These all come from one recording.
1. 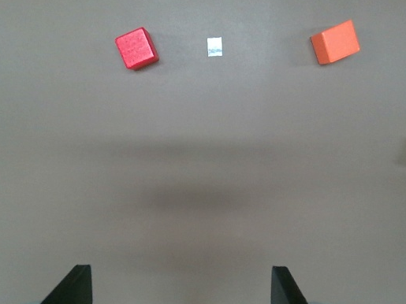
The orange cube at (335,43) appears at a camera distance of four hundred seventy-five millimetres.
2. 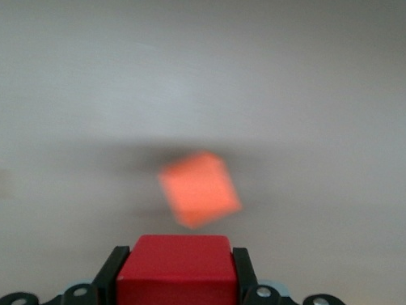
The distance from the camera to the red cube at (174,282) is one hundred twenty-three millimetres.
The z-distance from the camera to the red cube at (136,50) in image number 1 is four hundred seventy-three millimetres.
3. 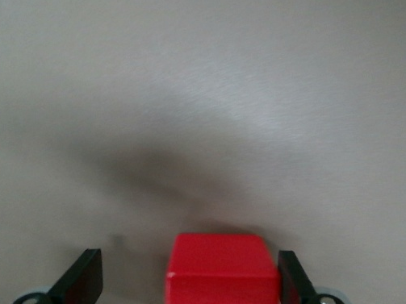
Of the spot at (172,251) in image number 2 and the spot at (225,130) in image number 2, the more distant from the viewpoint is the spot at (225,130) in image number 2.
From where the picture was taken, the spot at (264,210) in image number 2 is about three hundred thirty-one millimetres away.
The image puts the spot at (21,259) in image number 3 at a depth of one hundred seventy-five millimetres.
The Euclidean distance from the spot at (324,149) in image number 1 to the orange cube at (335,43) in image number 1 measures one hundred eighty-four millimetres.
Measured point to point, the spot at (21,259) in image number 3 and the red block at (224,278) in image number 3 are one hundred seventeen millimetres apart.
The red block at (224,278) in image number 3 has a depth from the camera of one hundred thirty-three millimetres.
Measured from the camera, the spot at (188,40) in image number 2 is three hundred five millimetres away.
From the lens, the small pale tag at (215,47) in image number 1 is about five hundred seventeen millimetres away.
